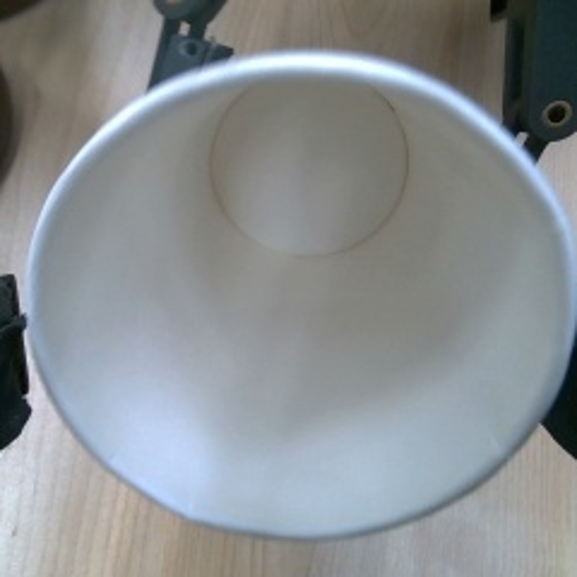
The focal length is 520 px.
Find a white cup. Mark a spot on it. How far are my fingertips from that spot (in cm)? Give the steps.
Where the fingertips would meet: pixel (263, 323), depth ≈ 11.4 cm
White cup: pixel (301, 265), depth ≈ 14.0 cm
Ahead = object depth - fingertip depth = 14.0 - 11.4 = 2.6 cm
Right of the fingertips ≈ 1.3 cm
Down from the fingertips ≈ -1.4 cm
Distance = √(ahead² + right² + down²) = √(2.6² + 1.3² + (-1.4)²) = 3.2 cm
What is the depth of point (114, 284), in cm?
8.9
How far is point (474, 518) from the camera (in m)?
0.19
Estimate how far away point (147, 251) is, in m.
0.10
